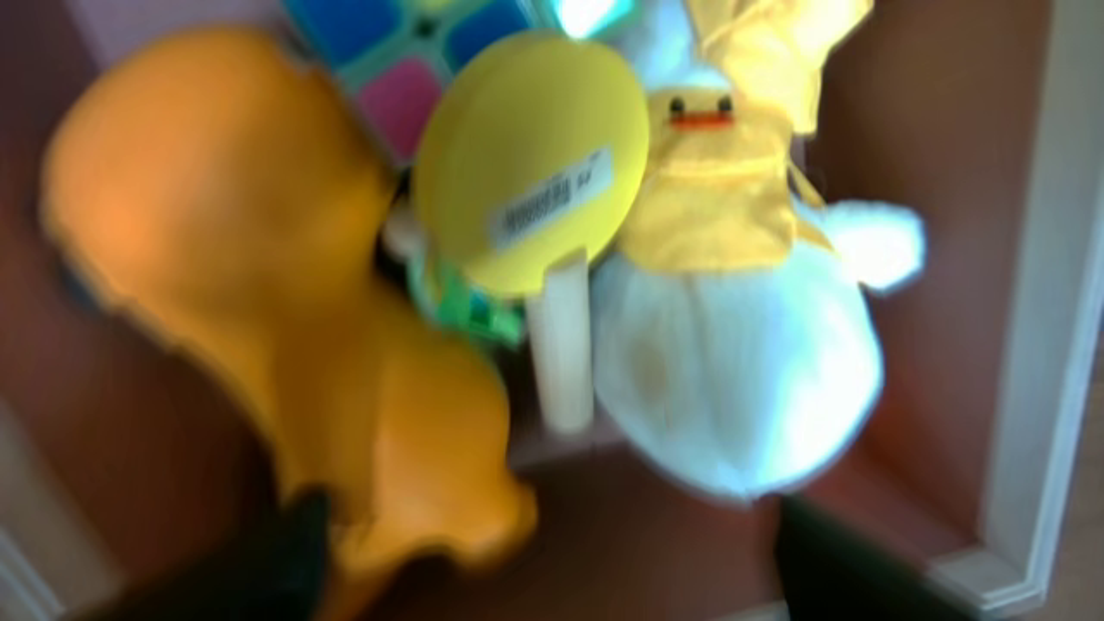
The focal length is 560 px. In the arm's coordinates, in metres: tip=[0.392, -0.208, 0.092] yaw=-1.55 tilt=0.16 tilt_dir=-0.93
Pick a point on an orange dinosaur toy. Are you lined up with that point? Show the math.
Orange dinosaur toy: pixel (219, 187)
Going straight down, the gripper lands at: (521, 355)
Gap right in the picture ≈ -0.057 m
Gap up in the picture ≈ 0.049 m
Picture right, in the arm's axes = (cos(yaw), sin(yaw)) = (cos(-1.55), sin(-1.55)) = (0.021, -1.000)
Picture up, in the arm's axes = (-sin(yaw), cos(yaw)) = (1.000, 0.021)
Move = gap right · picture right + gap up · picture up = -0.057 · (0.021, -1.000) + 0.049 · (1.000, 0.021) = (0.048, 0.058) m
Target = tip + move = (0.392, -0.208) + (0.048, 0.058) = (0.440, -0.150) m
Length of the move = √(0.048² + 0.058²) = 0.075 m
Lined up (within 0.02 m)? 0.075 ≥ 0.02, so no
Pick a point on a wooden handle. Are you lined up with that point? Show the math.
Wooden handle: pixel (558, 309)
Going straight down, the gripper lands at: (521, 355)
Gap right in the picture ≈ 0.005 m
Gap up in the picture ≈ 0.024 m
Picture right, in the arm's axes = (cos(yaw), sin(yaw)) = (cos(-1.55), sin(-1.55)) = (0.021, -1.000)
Picture up, in the arm's axes = (-sin(yaw), cos(yaw)) = (1.000, 0.021)
Move = gap right · picture right + gap up · picture up = 0.005 · (0.021, -1.000) + 0.024 · (1.000, 0.021) = (0.024, -0.004) m
Target = tip + move = (0.392, -0.208) + (0.024, -0.004) = (0.416, -0.212) m
Length of the move = √(0.024² + (-0.004)²) = 0.024 m
Lined up (within 0.02 m)? 0.024 ≥ 0.02, so no
